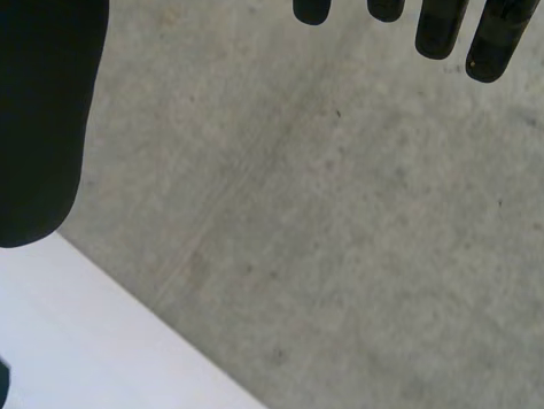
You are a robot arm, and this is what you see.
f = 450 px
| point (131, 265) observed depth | 75.9 cm |
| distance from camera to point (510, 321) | 61.5 cm |
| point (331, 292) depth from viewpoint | 67.8 cm |
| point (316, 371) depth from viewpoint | 68.3 cm |
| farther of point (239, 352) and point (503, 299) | point (239, 352) |
